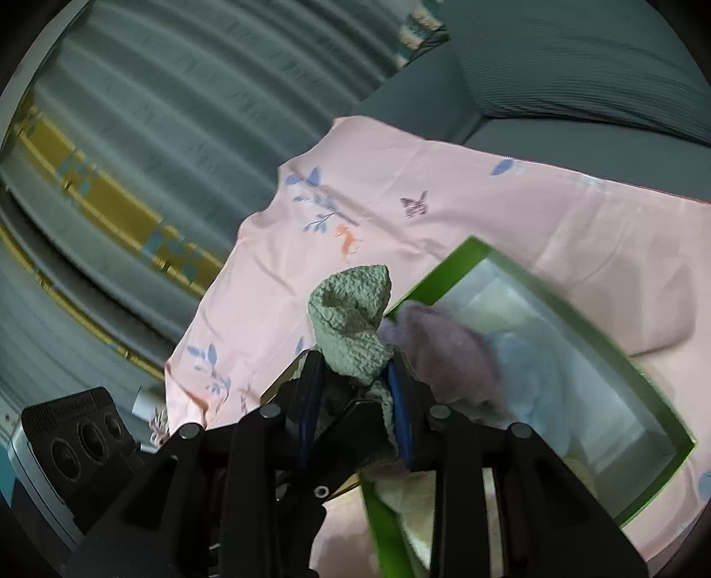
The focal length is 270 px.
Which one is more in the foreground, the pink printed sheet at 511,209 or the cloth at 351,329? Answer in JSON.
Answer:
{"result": "cloth"}
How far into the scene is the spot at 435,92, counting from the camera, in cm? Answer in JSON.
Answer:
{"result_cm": 54.1}
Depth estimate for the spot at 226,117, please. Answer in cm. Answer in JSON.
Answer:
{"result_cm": 81.7}
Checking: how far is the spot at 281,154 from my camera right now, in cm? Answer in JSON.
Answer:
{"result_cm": 96.3}
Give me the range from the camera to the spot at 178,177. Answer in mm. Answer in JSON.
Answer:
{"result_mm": 848}
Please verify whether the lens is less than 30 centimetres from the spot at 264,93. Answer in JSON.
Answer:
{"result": false}
